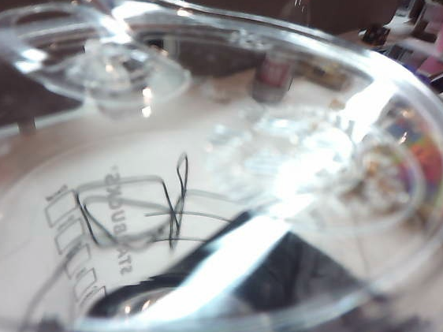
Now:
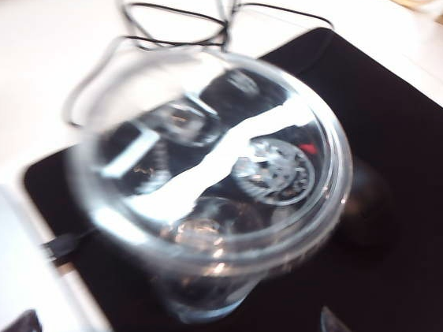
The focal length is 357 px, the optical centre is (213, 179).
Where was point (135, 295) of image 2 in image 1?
out of view
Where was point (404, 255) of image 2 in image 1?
out of view
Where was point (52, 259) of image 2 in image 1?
out of view
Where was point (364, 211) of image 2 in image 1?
out of view
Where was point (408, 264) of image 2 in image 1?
out of view
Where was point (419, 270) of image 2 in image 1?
out of view
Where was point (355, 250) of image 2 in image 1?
out of view
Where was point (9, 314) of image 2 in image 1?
out of view
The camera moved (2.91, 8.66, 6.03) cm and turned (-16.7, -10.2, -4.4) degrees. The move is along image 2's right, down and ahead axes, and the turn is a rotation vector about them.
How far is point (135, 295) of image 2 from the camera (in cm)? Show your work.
Same point in image 1: out of view, so can't triangulate
Depth: about 23.8 cm
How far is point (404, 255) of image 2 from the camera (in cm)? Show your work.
Same point in image 1: out of view, so can't triangulate
Depth: about 26.8 cm
